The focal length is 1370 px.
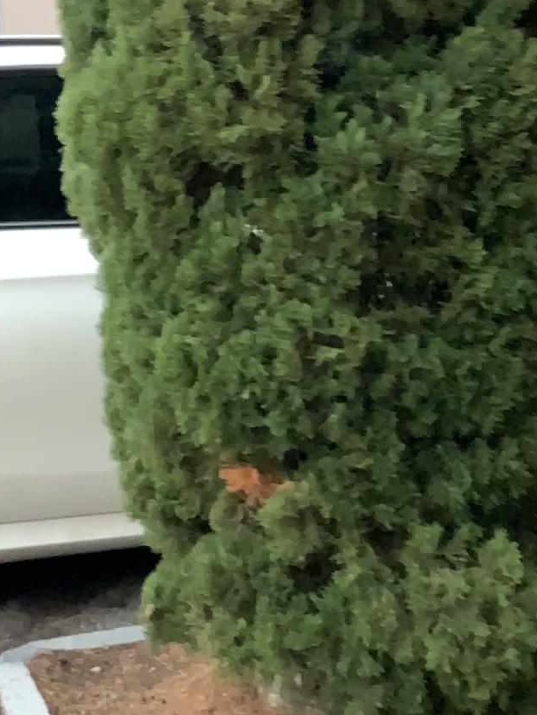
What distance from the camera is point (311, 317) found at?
6.91 ft

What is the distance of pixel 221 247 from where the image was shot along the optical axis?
2.09m

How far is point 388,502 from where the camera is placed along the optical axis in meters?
2.31

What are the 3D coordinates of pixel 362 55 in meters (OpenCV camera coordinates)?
(0.14, -0.46, 2.09)

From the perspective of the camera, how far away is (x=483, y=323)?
2223mm

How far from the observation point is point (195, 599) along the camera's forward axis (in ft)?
7.94

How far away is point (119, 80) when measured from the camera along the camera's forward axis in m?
2.09

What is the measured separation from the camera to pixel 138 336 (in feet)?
7.57

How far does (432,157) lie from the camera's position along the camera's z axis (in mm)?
2079

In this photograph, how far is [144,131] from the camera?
209 cm
